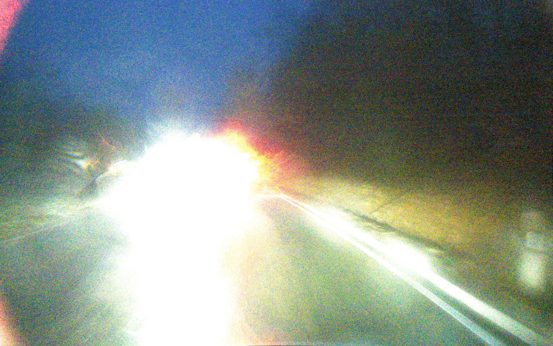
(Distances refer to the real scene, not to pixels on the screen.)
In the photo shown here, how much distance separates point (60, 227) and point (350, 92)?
17668mm

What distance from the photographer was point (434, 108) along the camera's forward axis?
60.6 ft

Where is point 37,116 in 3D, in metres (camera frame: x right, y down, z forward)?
(-24.01, -5.07, 45.74)

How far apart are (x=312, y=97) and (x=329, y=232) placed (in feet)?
75.8

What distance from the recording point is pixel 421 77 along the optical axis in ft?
62.4

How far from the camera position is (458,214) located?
10290mm

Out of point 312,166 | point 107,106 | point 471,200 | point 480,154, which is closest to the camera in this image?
point 471,200

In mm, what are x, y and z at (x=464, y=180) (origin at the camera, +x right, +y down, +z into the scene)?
(4895, 268, 12397)

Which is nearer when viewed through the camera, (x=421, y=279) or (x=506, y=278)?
(x=506, y=278)

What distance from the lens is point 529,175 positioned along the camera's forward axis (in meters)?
10.2

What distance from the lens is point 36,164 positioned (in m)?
68.5

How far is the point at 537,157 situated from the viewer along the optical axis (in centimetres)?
1077

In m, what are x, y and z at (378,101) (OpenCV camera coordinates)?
(5.12, -3.44, 24.57)

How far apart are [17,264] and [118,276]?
191 centimetres

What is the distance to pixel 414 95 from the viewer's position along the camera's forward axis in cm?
2159

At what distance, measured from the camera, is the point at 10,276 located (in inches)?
264

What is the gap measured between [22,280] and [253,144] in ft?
215

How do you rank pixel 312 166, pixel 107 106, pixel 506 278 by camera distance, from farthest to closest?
1. pixel 107 106
2. pixel 312 166
3. pixel 506 278

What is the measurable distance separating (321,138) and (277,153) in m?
21.4

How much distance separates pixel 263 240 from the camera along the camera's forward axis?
33.3 ft

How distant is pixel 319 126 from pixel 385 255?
94.7 ft

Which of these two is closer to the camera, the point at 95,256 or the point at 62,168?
the point at 95,256

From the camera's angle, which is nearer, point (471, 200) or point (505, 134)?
point (471, 200)
